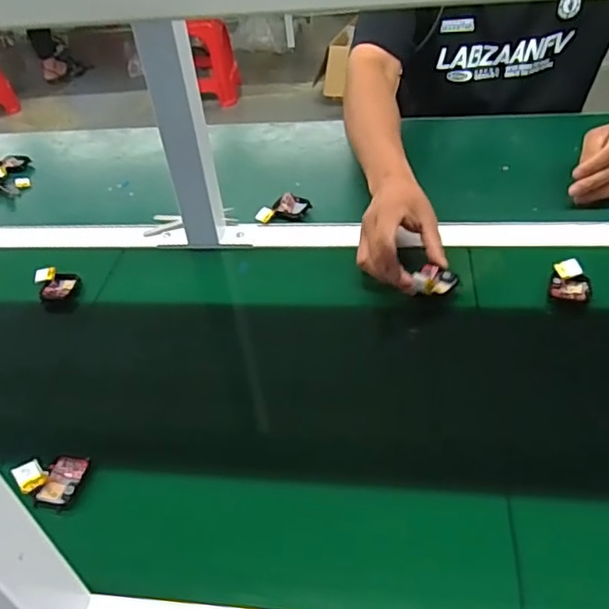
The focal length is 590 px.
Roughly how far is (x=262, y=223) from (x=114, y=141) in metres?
0.384

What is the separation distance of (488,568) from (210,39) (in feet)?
8.660

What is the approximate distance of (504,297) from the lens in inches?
23.51

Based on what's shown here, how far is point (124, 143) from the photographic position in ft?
3.070

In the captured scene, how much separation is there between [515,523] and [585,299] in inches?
9.93

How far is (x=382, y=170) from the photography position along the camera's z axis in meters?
0.666

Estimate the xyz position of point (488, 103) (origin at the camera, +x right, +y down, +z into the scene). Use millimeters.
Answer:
(292, -320, 933)

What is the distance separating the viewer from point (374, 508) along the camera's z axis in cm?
49.4

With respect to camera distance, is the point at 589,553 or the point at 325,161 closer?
the point at 589,553

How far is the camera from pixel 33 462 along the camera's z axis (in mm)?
463

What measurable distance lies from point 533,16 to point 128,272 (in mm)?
692

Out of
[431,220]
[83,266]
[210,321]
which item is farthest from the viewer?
[210,321]

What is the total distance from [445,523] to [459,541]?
1.7 centimetres

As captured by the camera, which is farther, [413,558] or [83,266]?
[83,266]

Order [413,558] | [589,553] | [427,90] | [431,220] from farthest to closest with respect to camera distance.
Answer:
[427,90] > [431,220] > [413,558] > [589,553]

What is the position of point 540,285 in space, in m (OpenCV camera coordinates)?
(0.240, -0.019, 0.600)

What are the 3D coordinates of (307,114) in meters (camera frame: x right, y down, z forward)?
(0.012, -0.859, 2.636)

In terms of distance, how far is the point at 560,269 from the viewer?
1.943 feet

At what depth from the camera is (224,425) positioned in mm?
778

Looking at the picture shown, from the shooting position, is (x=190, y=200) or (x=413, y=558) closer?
(x=413, y=558)

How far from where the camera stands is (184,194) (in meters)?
0.650

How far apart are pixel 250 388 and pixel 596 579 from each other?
0.469m

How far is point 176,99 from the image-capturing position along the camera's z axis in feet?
1.902
